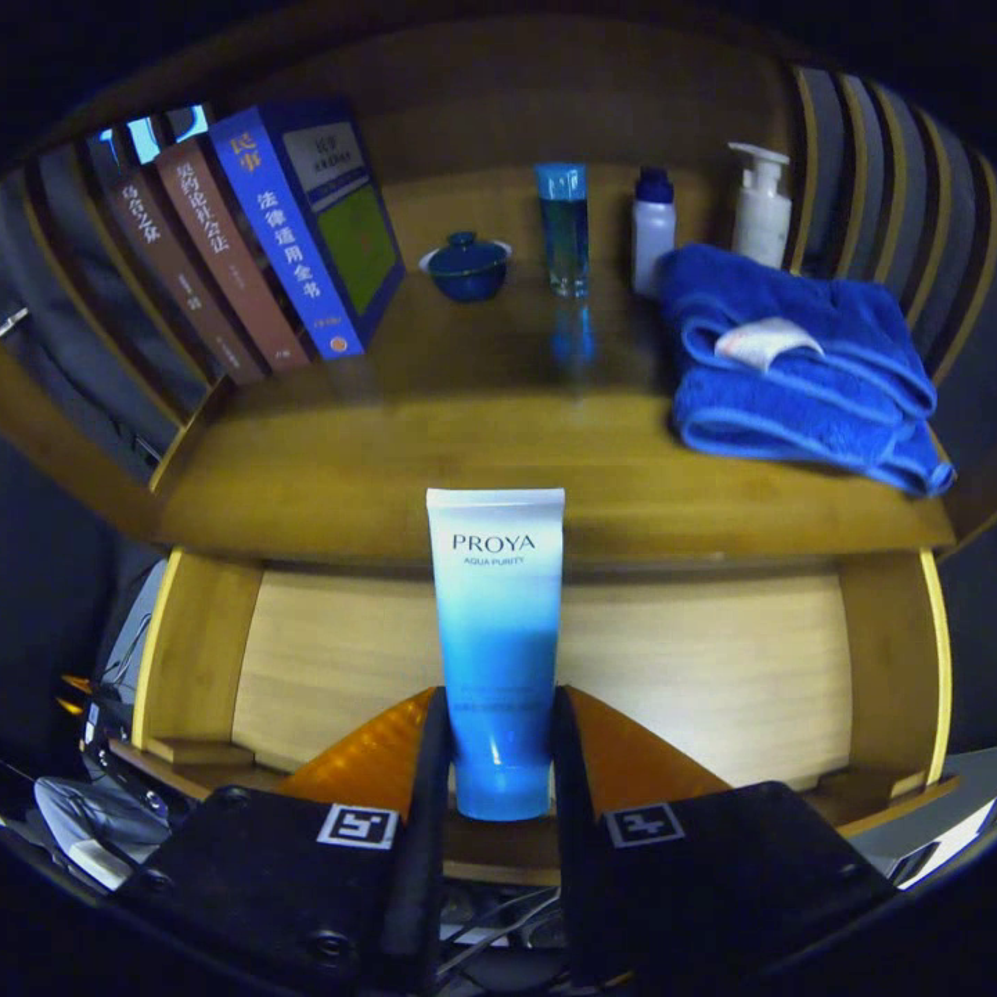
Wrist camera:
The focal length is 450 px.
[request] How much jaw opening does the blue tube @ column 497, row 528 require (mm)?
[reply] around 31 mm
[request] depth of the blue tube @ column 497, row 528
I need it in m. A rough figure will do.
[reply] around 0.11 m
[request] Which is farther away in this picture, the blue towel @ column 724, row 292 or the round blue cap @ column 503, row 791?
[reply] the blue towel
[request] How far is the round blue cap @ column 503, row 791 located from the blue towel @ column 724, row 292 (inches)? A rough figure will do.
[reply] around 11 in
